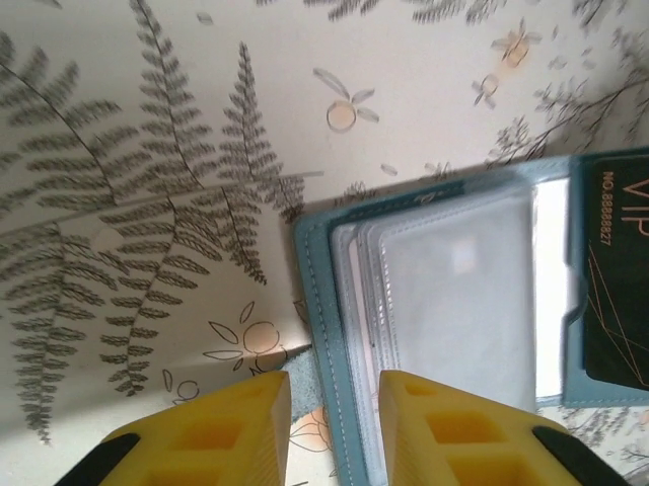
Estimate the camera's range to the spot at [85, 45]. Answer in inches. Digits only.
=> 3.3
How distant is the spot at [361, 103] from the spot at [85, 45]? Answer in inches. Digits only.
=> 2.6
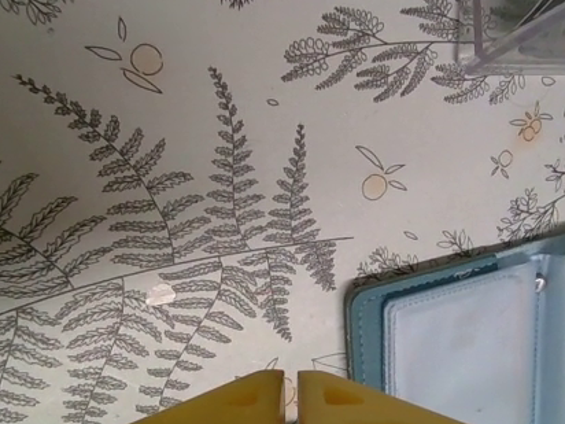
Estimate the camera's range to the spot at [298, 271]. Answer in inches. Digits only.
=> 6.0
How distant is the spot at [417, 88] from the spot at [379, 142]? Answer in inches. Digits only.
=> 0.8
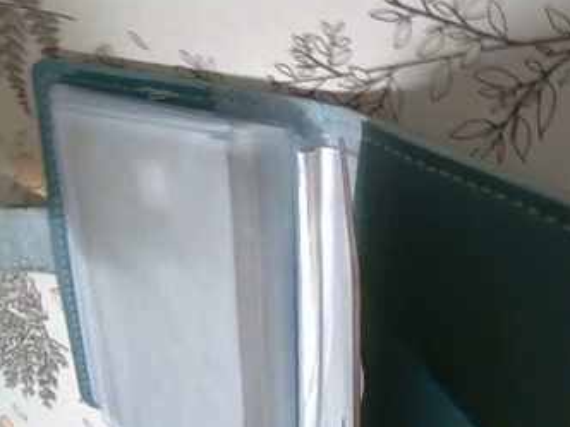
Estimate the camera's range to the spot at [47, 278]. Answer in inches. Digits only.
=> 8.3
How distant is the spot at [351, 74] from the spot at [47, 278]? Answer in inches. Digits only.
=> 5.0
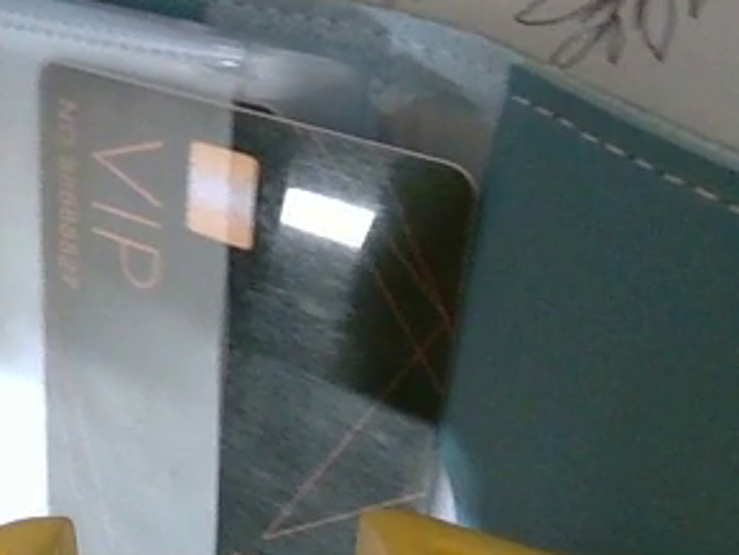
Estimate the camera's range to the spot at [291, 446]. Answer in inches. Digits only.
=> 4.6
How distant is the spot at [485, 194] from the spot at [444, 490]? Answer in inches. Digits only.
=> 1.2
